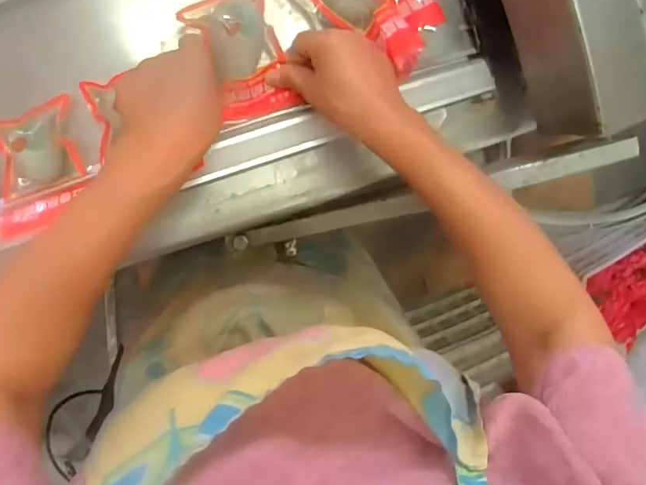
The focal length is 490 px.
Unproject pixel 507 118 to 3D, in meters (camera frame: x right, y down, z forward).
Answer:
(0.205, -0.125, 0.483)

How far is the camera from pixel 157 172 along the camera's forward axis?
0.291 m

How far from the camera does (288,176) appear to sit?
0.445 metres

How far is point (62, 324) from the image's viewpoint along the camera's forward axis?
0.821ft

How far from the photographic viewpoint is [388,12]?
0.362 metres

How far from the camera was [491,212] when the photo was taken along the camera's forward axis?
333 millimetres

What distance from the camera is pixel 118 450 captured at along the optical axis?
0.243 meters

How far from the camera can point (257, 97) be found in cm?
40.5

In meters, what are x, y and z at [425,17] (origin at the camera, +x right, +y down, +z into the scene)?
(0.098, -0.190, 0.386)

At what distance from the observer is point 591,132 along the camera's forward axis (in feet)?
1.186

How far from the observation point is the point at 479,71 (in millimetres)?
438
